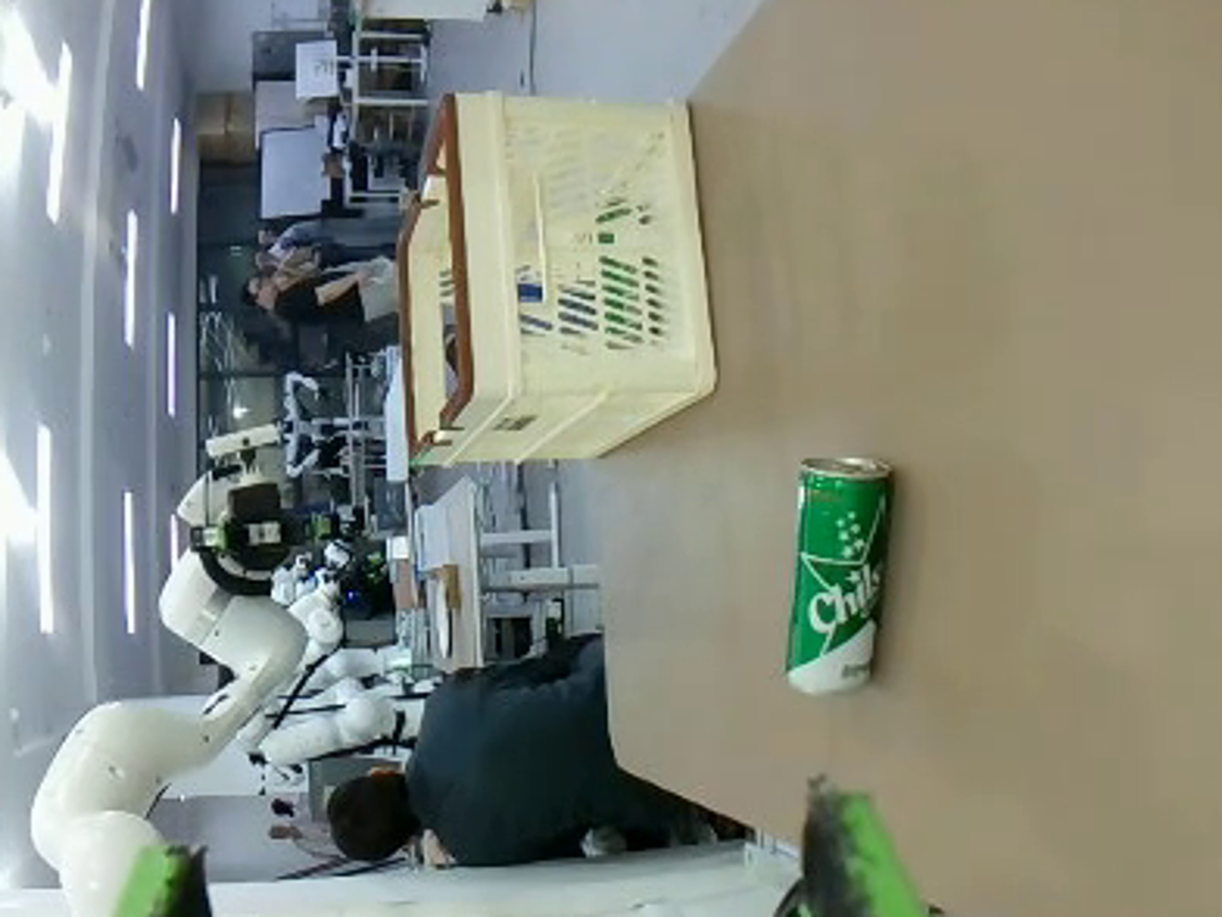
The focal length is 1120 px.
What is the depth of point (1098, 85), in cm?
41.6
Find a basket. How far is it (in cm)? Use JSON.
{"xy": [553, 272], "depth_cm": 85.0}
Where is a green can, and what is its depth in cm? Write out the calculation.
Pixel: (843, 494)
Edge pixels: (796, 573), (880, 580)
Size in pixels = sqrt((880 - 796)**2 + (580 - 573)**2) = 84 px
True size ~ 4.9 cm
Distance = focal length * true size / size in pixels = 1120 * 4.9 / 84 = 65.3 cm
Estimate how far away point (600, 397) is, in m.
0.888
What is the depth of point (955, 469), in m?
0.558
